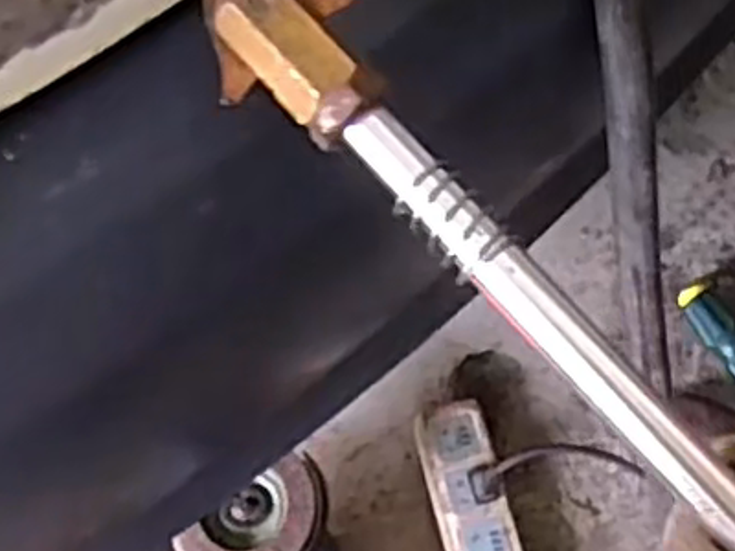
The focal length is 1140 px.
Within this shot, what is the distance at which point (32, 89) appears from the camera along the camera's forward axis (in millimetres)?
324

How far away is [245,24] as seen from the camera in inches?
11.84

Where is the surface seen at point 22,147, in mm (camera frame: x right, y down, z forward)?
(-91, -36, 330)

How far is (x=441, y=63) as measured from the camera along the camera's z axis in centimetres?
36.6

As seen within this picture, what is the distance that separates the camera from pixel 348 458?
3.016 ft

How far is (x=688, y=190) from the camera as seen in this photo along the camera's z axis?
98.1 cm

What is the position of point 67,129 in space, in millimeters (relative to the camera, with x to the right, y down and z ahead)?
(-81, -41, 332)

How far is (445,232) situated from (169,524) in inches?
11.24

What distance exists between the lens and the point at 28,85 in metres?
0.323

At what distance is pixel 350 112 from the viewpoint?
29.5cm

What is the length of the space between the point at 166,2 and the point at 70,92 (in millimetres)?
36

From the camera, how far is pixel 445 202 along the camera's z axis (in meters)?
0.293

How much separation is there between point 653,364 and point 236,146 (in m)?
0.235

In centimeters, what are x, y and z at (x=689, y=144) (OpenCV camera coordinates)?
(29.2, -11.9, 100.2)

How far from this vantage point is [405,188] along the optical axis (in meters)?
0.295

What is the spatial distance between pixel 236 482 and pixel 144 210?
0.228 meters
